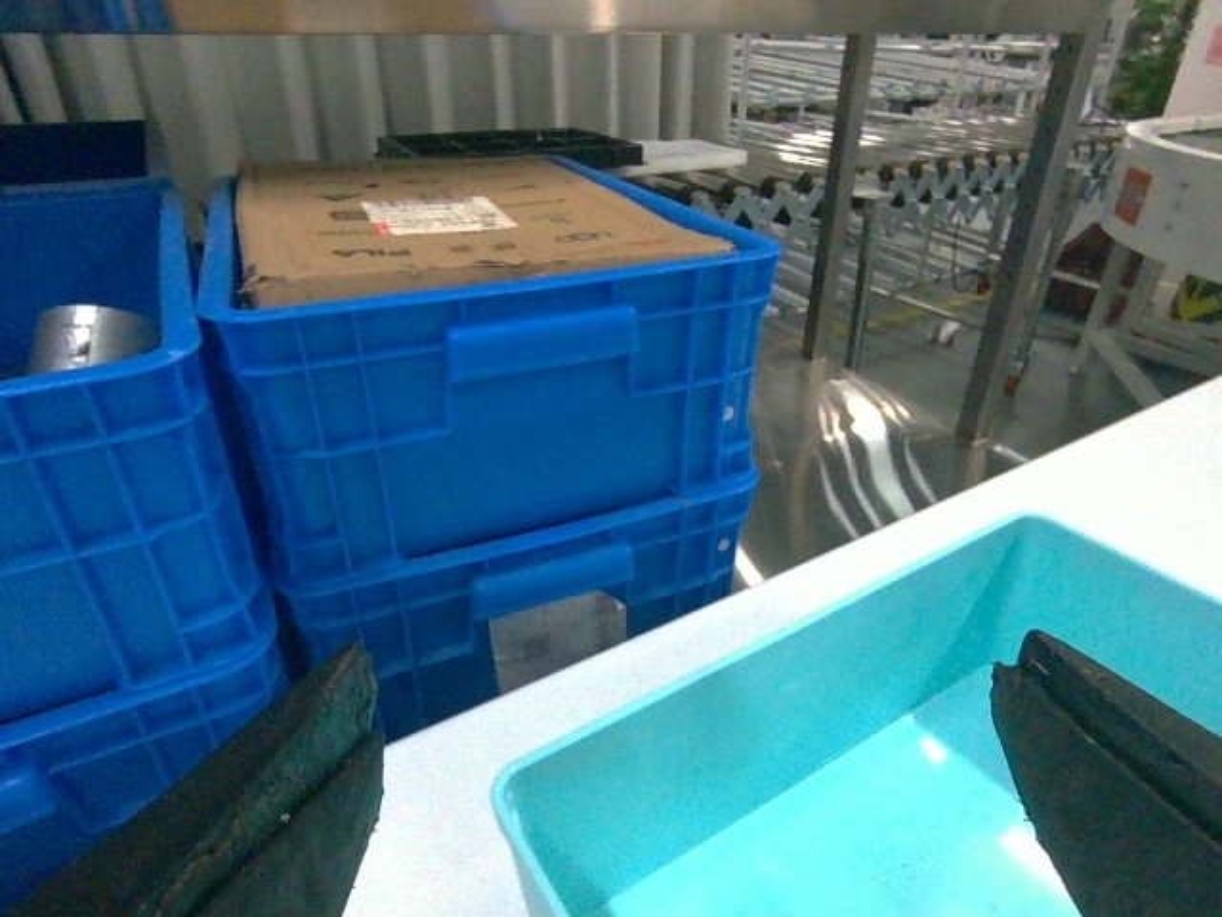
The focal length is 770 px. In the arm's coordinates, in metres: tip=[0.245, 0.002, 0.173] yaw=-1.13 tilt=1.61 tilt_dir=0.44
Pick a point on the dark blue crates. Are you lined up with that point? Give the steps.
Dark blue crates: pixel (476, 365)
Where the gripper would land if lowered vertically: below the image
Error right in the image ≈ -0.082 m
Error up in the image ≈ 0.296 m
Image right, in the arm's axes = (cos(yaw), sin(yaw)) = (cos(-1.13), sin(-1.13)) = (0.427, -0.904)
Image up, in the arm's axes = (-sin(yaw), cos(yaw)) = (0.904, 0.427)
Move = error right × image right + error up × image up = -0.082 × (0.427, -0.904) + 0.296 × (0.904, 0.427) = (0.233, 0.201) m
Target = tip + move = (0.245, 0.002) + (0.233, 0.201) = (0.478, 0.203) m
Distance to move = √(0.233² + 0.201²) = 0.308 m
Lined up (within 0.02 m)? 0.308 ≥ 0.02, so no
